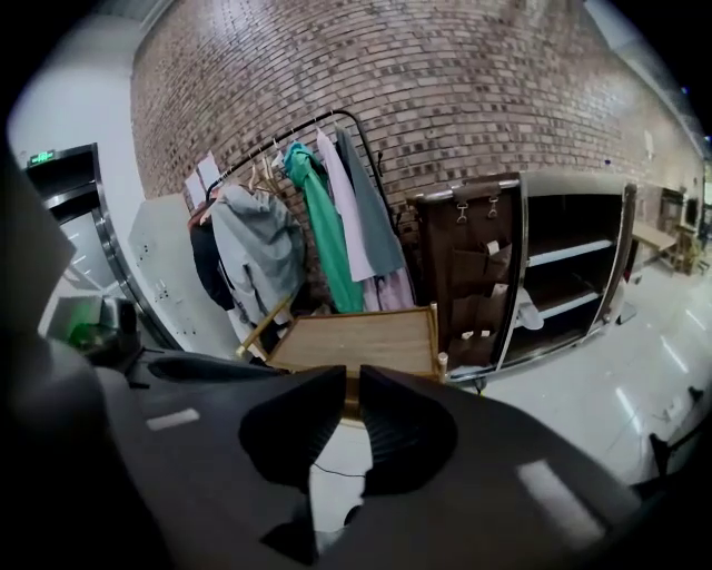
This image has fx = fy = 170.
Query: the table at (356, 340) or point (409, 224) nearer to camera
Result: The table at (356, 340)
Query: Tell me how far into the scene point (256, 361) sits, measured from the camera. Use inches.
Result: About 56.5 in
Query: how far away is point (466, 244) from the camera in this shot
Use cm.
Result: About 48.6 cm
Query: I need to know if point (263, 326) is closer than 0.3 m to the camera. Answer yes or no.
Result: No
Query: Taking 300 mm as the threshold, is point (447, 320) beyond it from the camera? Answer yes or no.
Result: Yes
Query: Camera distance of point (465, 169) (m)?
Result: About 0.728 m
